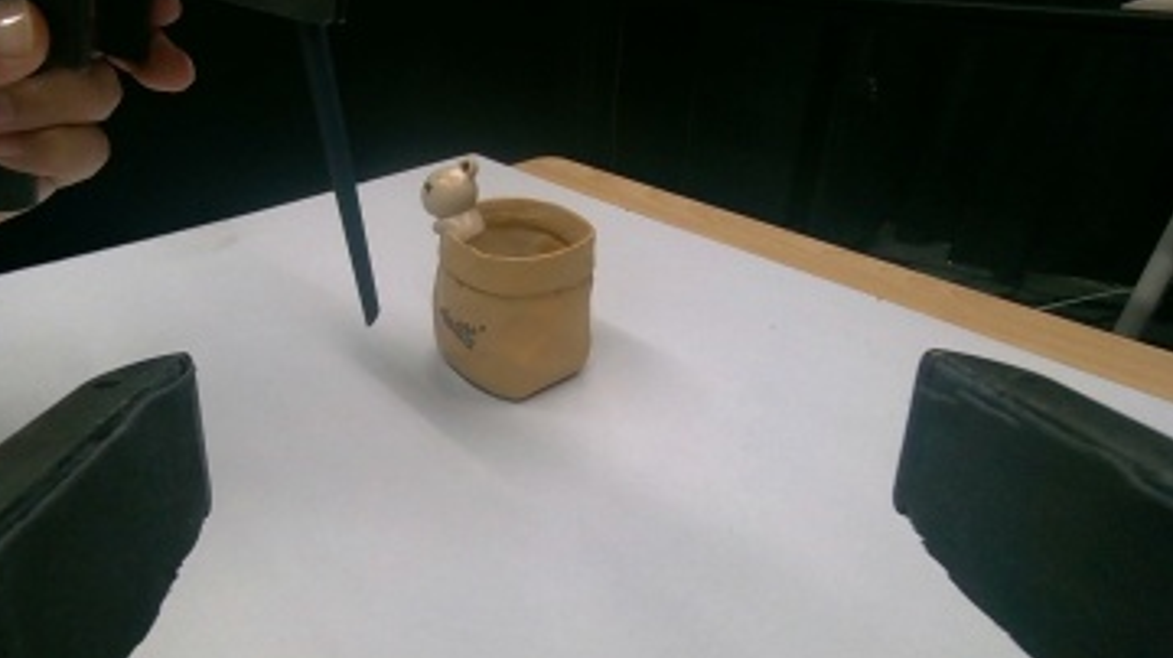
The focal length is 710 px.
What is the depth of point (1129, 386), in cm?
37.4
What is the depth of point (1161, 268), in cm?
128.4
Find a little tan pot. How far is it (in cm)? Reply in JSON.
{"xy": [516, 294], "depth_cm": 31.8}
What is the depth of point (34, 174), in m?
0.232
